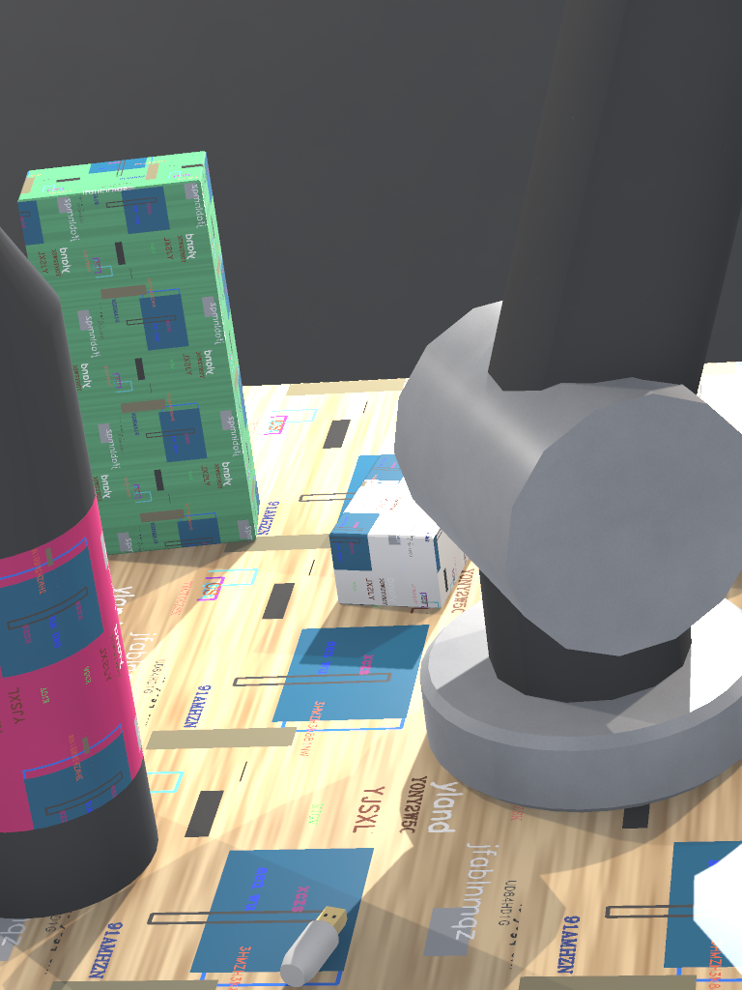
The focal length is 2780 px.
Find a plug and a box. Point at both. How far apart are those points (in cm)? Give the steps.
Plug: pixel (313, 947), depth ≈ 101.3 cm
Box: pixel (149, 346), depth ≈ 129.0 cm
Offset in the image plane ≈ 24.8 cm
Depth offset = 129.0 - 101.3 = 27.7 cm
Distance = √(offset in the image plane² + depth offset²) = √(24.8² + 27.7²) = 37.2 cm
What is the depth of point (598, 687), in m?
1.096
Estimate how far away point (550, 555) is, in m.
1.040
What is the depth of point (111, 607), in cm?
105.5
